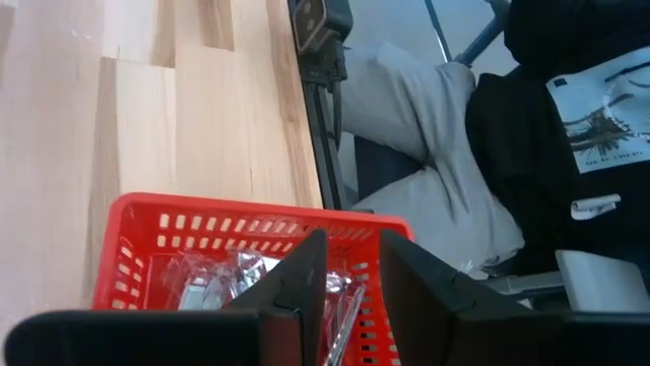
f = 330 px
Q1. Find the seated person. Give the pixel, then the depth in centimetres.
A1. <488, 153>, 62.4 cm

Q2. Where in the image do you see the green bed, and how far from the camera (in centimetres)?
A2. There isn't a green bed in this view.

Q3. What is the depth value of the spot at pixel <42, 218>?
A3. 16.4 cm

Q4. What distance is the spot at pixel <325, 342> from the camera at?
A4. 19.1 cm

